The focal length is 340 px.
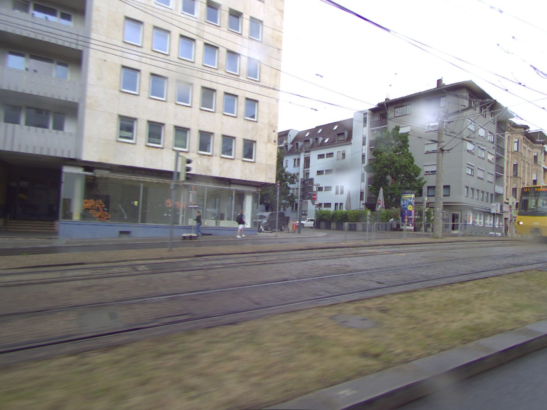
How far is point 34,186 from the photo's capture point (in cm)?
2422

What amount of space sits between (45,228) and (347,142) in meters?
41.8

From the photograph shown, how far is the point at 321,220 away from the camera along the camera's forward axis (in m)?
42.2

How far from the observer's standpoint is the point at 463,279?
6.62 m

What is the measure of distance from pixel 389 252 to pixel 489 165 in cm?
4424

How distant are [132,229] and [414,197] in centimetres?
3565

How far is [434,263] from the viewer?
9139 mm

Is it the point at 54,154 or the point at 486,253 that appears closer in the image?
the point at 486,253

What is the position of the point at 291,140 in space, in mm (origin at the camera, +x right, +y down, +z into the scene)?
(3481, -12088, 65576)

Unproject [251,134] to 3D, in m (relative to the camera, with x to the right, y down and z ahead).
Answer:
(-1.54, -4.70, 23.53)

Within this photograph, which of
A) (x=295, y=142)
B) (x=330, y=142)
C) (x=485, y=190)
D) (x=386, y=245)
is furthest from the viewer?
(x=295, y=142)

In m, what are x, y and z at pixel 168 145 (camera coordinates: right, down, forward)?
(-6.39, -3.50, 20.65)

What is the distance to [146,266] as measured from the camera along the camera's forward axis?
27.4 feet

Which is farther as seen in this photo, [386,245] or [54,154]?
[54,154]

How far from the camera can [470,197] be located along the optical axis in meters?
42.0

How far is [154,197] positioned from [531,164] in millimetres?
65449

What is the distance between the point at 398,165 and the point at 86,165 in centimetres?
3494

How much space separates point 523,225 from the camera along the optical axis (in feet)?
67.8

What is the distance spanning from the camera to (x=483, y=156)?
45.1 m

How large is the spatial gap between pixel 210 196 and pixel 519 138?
176 ft

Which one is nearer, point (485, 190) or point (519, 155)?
point (485, 190)

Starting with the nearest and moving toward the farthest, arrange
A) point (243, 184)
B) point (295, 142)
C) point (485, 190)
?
point (243, 184), point (485, 190), point (295, 142)

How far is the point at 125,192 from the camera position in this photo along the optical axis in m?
29.2
